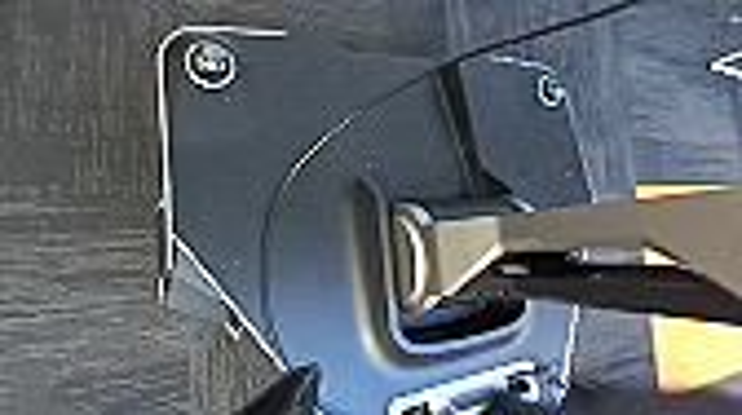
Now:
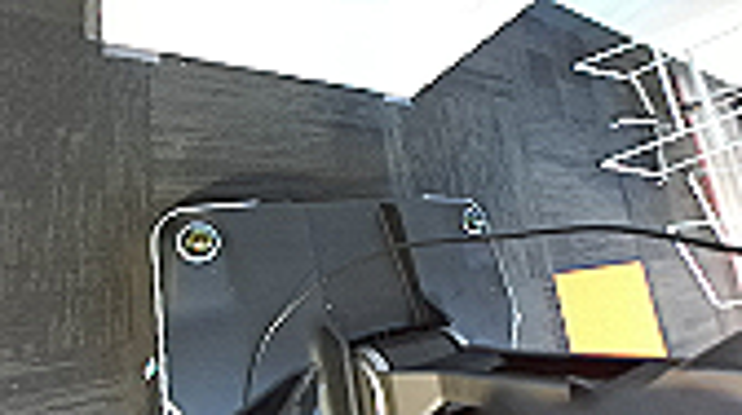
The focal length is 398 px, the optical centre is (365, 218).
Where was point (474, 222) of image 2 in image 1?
[552, 92]
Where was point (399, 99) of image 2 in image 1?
out of view
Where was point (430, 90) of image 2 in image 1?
out of view
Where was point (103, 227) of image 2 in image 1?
[127, 74]
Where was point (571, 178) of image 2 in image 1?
[672, 79]
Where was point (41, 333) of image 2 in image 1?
[68, 176]
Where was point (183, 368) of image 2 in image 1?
[189, 201]
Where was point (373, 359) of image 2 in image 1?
[415, 213]
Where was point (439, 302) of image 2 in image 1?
[500, 174]
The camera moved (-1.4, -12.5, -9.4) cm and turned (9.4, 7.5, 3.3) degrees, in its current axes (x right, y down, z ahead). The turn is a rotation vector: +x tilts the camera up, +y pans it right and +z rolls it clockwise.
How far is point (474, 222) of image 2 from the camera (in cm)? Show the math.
Match in image 1: (552, 92)
Lens distortion: small
With the camera's turn undone = (552, 92) rotated by (-9.4, -7.5, -3.3) degrees = (481, 157)
Shift in y = 157 − 222 = -65 px
Pixels from centre = 157 − 218 = -61 px
Depth = (focal length × move down − pixels from centre × move ahead) ÷ shift = (398 × (-12.5) − (-61) × (-9.4)) ÷ (-65) = (-4975 − 573.4) ÷ (-65) = -5548.4 ÷ (-65) = 85.4 cm
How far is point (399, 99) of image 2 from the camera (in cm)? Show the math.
Match in image 1: out of view, so can't triangulate
Estimated depth ≈ 120.9 cm
